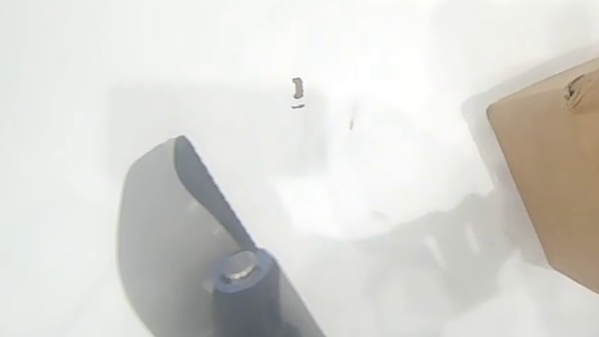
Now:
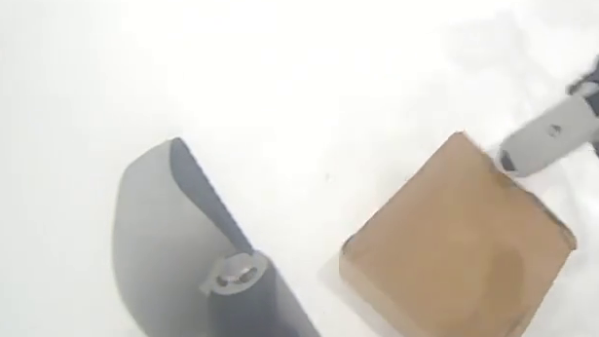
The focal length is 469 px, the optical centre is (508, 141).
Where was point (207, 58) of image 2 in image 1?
out of view
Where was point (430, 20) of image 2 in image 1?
out of view
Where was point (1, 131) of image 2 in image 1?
out of view
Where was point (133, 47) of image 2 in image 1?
out of view
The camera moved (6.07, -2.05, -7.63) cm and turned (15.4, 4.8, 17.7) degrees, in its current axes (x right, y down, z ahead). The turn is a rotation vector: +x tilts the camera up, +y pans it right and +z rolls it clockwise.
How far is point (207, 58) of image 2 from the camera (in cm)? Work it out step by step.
Same point in image 1: out of view, so can't triangulate
Depth: about 28.2 cm
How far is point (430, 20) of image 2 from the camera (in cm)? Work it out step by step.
Same point in image 1: out of view, so can't triangulate
Depth: about 35.0 cm
